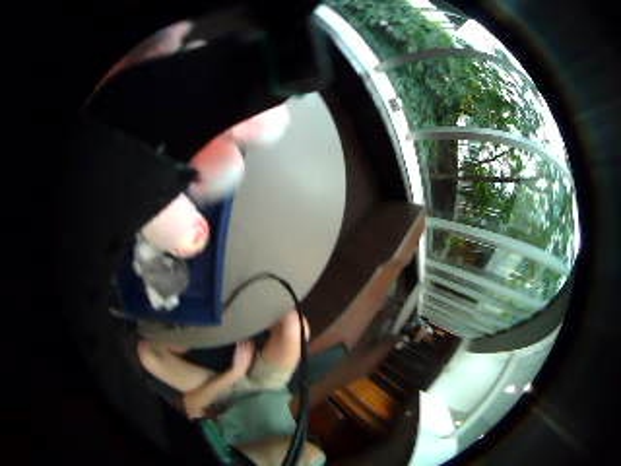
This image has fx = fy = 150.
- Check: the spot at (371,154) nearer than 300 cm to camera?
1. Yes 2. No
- 1. Yes
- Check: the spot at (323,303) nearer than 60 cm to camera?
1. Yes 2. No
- 2. No
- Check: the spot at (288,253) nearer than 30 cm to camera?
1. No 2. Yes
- 1. No
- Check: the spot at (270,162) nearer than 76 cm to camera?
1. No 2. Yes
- 2. Yes
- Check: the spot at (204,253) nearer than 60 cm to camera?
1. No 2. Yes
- 2. Yes
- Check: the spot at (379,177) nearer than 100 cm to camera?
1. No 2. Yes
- 1. No
